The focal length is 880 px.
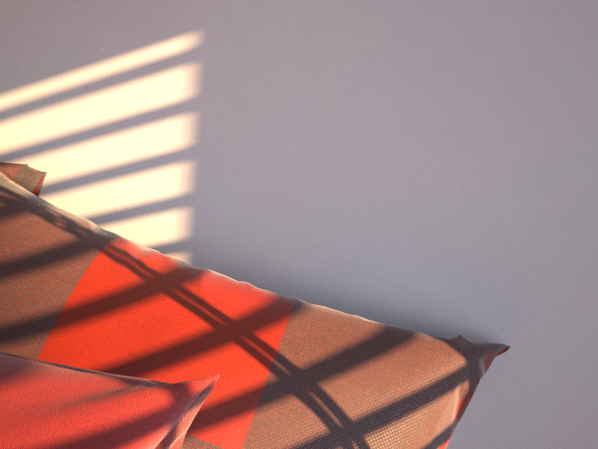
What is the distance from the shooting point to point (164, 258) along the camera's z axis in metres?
1.12

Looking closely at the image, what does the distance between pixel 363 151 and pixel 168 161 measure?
297mm

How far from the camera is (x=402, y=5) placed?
1.12 m

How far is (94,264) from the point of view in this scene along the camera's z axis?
42.3 inches

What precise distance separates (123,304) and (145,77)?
389mm

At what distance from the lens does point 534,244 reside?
3.75 ft

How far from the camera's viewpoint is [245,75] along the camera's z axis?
1.22 meters

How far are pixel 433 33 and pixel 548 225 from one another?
0.28 meters

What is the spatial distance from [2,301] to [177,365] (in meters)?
0.24

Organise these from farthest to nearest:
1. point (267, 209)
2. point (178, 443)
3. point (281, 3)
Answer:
point (267, 209) > point (281, 3) > point (178, 443)

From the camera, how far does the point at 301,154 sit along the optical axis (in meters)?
1.22

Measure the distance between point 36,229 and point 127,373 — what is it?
0.25 m

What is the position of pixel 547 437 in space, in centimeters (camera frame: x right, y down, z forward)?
(33, 28, 120)

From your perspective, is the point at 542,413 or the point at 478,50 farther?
the point at 542,413

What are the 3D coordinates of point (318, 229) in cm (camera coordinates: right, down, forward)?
(3, 1, 124)

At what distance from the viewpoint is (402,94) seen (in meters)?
1.15

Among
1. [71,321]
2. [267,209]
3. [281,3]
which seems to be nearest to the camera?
[71,321]

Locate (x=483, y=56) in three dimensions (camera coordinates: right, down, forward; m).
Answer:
(0.22, -0.21, 1.11)

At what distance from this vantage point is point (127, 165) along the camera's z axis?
4.32 ft

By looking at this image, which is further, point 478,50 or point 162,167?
point 162,167

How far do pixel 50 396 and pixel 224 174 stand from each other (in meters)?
0.53

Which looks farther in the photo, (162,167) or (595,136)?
(162,167)

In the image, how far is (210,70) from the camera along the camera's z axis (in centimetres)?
123
